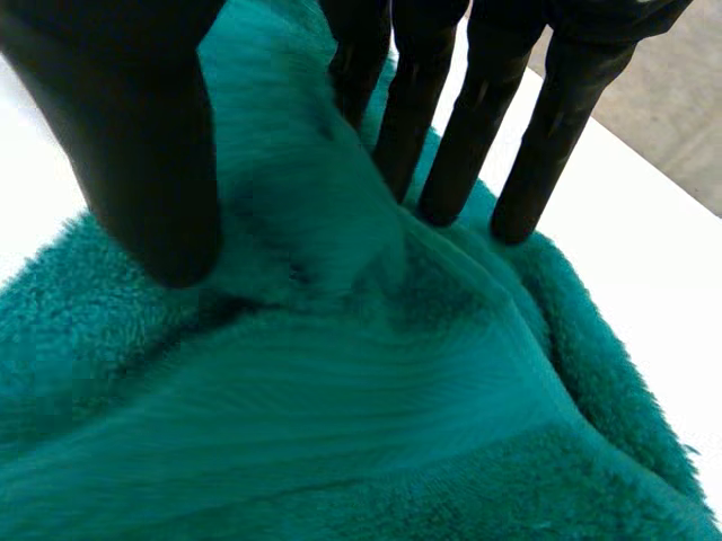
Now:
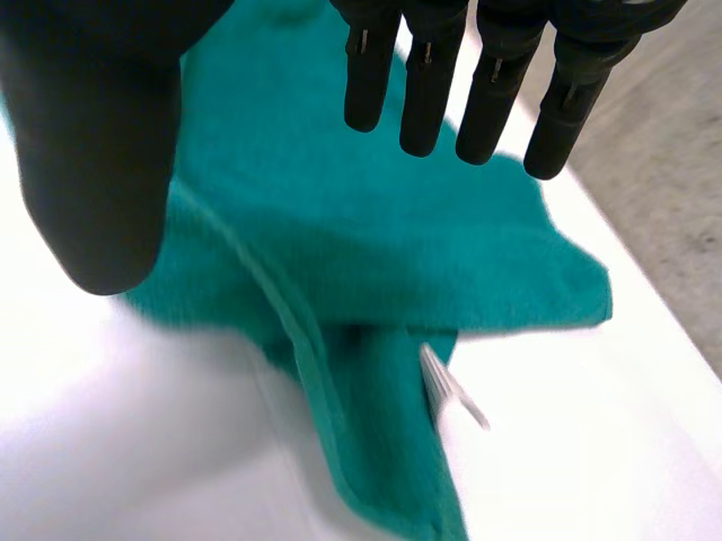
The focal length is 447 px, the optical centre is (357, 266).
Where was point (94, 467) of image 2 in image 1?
out of view
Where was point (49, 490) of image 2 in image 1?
out of view
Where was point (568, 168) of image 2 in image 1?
[688, 202]
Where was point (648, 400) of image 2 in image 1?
out of view
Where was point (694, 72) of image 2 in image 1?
out of view
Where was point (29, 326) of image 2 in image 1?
out of view
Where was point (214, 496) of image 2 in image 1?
out of view
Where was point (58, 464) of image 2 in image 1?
out of view
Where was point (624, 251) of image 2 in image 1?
out of view
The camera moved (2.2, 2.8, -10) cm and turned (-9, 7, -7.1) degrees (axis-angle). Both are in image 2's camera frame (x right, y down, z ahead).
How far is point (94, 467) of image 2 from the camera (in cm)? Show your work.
Same point in image 1: out of view, so can't triangulate
Depth by eye ≈ 14.8 cm
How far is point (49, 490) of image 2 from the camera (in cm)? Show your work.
Same point in image 1: out of view, so can't triangulate
Depth by eye ≈ 14.1 cm
